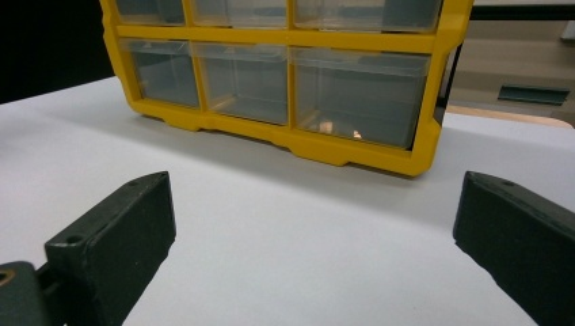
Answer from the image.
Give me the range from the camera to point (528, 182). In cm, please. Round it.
25 centimetres
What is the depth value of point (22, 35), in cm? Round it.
108 centimetres
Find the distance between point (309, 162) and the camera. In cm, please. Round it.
30 centimetres
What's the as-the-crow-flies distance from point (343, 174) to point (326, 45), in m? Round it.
0.11 metres
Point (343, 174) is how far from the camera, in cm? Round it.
27 centimetres
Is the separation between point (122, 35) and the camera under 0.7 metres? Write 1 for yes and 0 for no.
1
